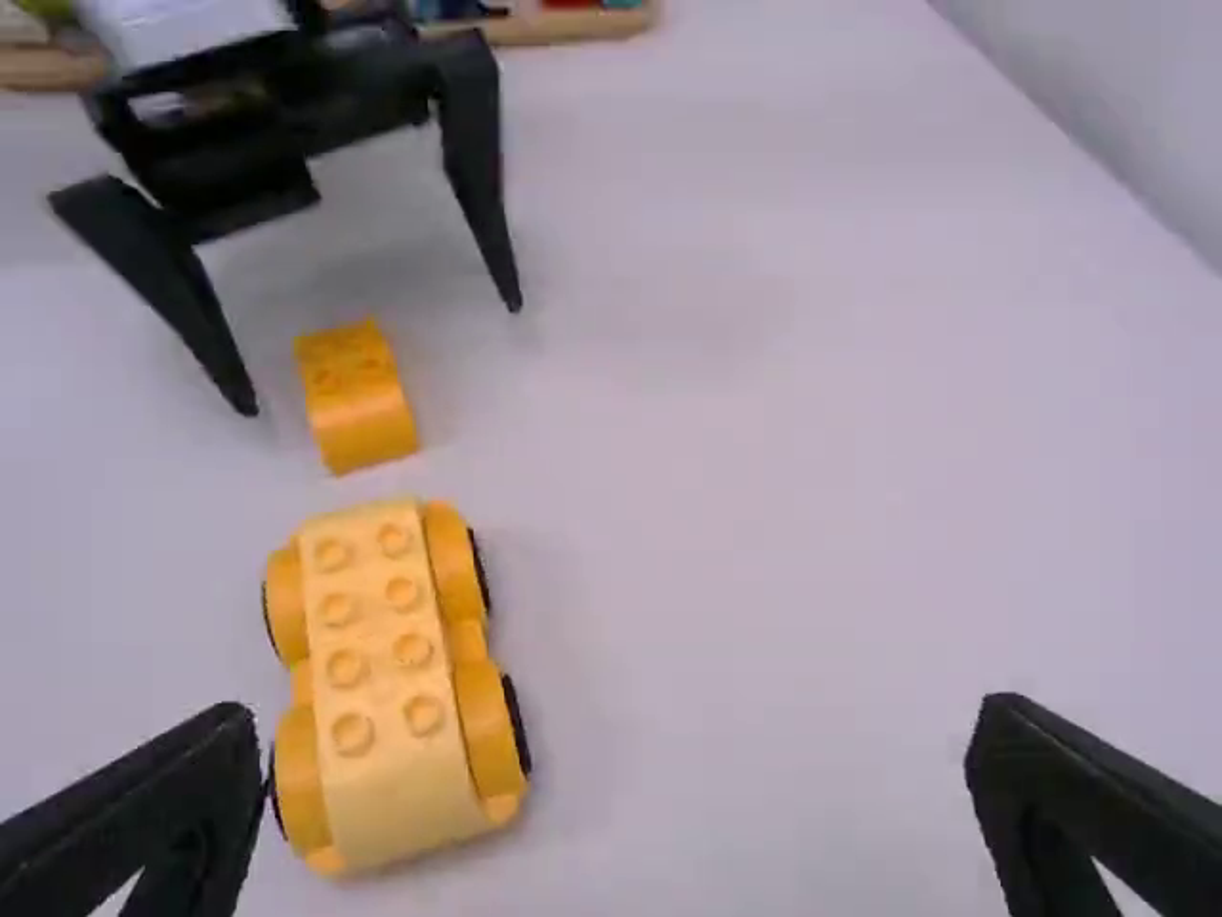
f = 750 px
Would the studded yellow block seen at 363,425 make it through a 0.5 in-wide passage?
no
